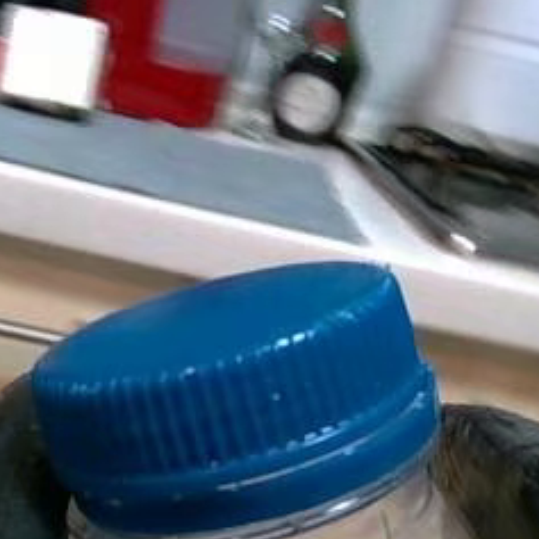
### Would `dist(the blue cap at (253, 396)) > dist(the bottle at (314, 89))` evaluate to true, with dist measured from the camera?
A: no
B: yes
A

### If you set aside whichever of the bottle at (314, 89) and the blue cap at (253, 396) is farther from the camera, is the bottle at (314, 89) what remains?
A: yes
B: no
B

